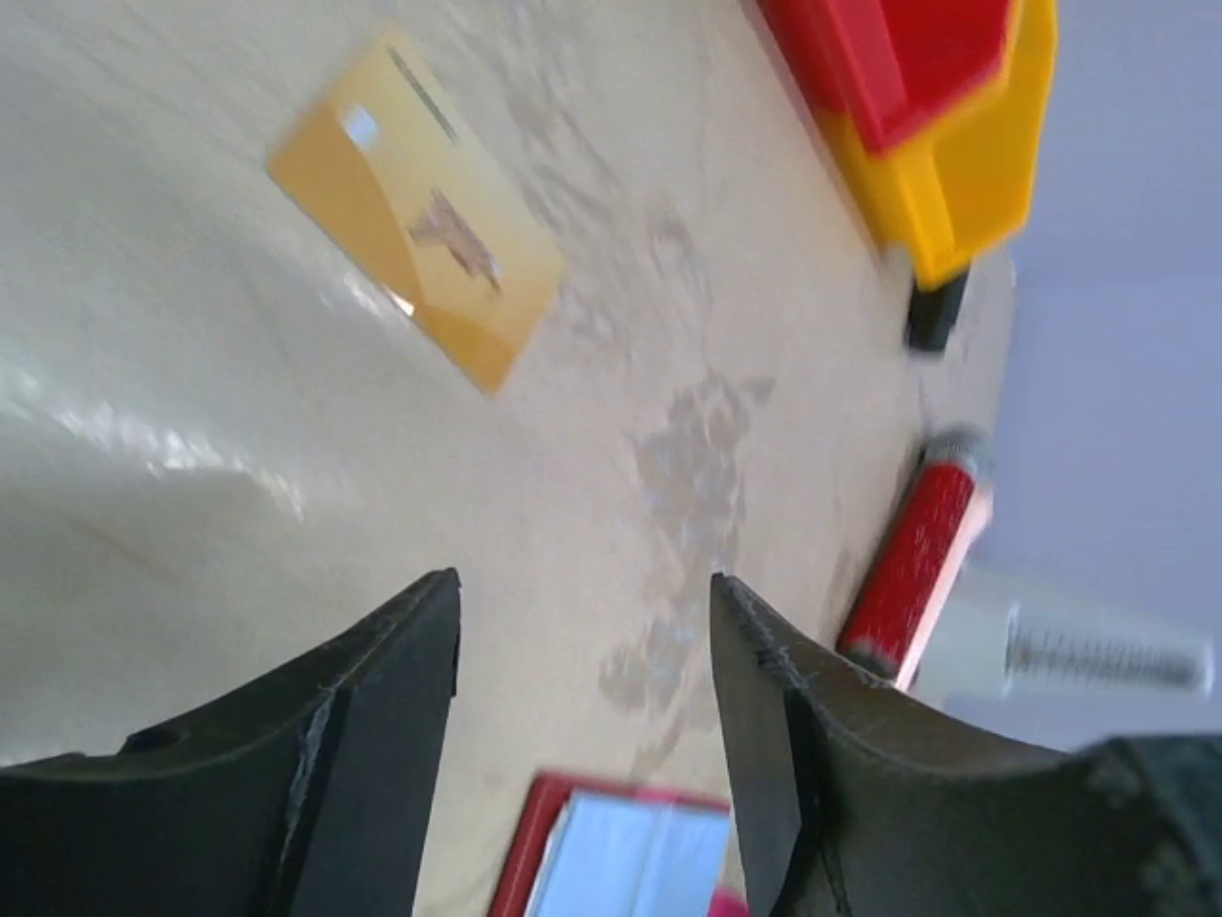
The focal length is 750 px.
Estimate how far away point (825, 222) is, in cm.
39.8
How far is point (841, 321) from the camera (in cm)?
42.7
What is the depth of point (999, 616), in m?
0.584
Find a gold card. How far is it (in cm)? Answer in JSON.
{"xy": [384, 163], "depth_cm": 18.2}
